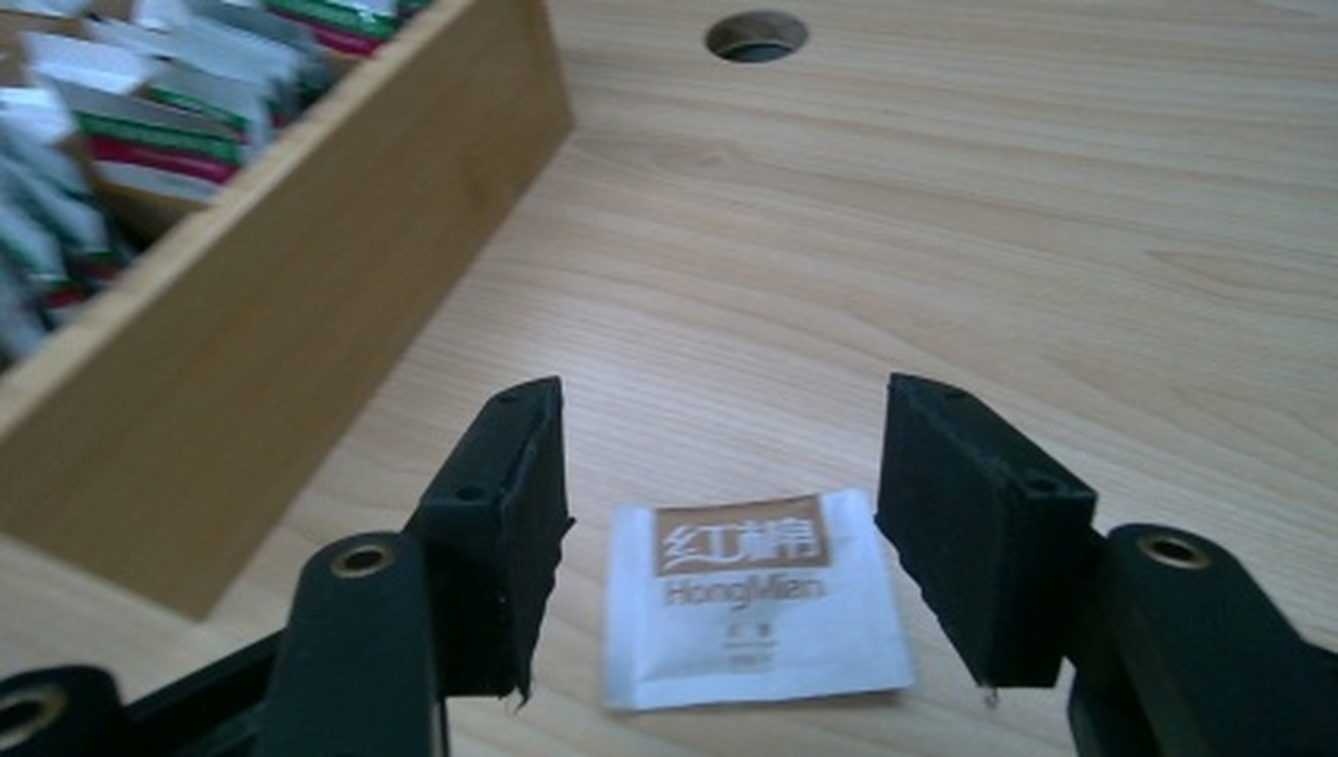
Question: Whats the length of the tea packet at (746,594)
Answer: 71 mm

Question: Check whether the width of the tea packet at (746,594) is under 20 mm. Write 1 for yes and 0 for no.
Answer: 0

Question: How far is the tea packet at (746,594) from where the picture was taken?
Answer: 172 mm

